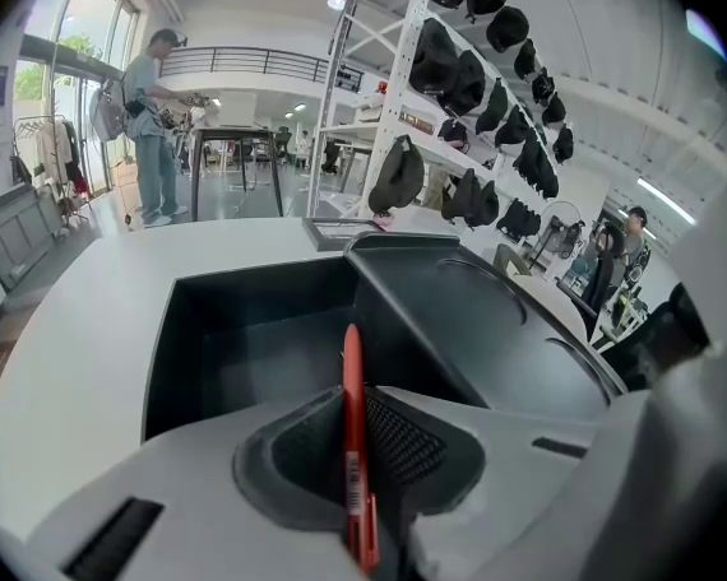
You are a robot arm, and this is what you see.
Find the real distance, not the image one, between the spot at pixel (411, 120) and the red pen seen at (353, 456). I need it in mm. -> 771 millimeters
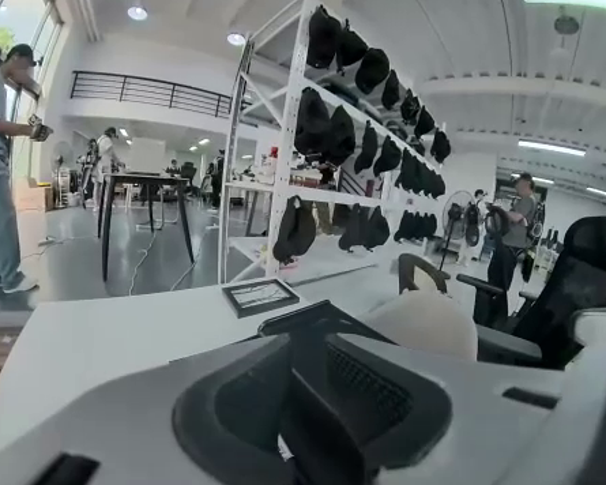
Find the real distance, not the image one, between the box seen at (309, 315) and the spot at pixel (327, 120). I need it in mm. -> 675 millimeters
